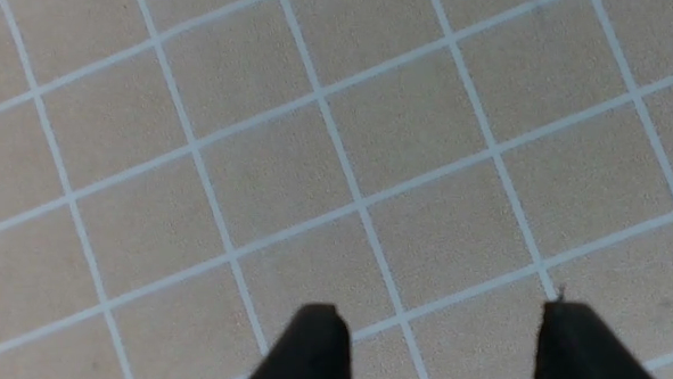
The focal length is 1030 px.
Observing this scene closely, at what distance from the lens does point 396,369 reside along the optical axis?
334 mm

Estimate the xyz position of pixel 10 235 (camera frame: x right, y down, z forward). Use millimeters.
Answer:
(-113, 15, 372)

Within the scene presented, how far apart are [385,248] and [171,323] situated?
0.08 m

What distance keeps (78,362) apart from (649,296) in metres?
0.19

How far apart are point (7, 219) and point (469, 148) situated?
6.48 inches

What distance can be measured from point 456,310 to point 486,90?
0.07 m

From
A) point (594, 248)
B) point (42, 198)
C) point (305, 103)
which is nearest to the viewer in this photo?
point (594, 248)

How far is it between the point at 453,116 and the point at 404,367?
0.08 meters

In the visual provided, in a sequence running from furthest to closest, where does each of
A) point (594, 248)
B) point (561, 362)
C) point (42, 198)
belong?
1. point (42, 198)
2. point (594, 248)
3. point (561, 362)

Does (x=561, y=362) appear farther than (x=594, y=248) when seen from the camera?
No

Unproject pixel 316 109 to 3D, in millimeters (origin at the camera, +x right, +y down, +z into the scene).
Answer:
(-7, -27, 342)

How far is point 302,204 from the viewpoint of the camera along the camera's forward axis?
34.3 cm

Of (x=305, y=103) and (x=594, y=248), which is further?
(x=305, y=103)

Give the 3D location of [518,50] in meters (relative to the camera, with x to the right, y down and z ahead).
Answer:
(0.058, -0.045, 0.324)

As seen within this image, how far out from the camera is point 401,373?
0.33 metres

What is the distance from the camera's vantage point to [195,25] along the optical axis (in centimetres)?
35.4

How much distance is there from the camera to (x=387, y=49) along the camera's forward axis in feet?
1.10

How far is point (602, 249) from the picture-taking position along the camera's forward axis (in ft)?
1.04

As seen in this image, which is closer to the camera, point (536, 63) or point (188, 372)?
point (536, 63)

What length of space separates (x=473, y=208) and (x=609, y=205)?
4.3 centimetres

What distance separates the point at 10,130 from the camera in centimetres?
37.2

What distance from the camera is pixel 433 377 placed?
1.086 ft

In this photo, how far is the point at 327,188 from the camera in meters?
0.34
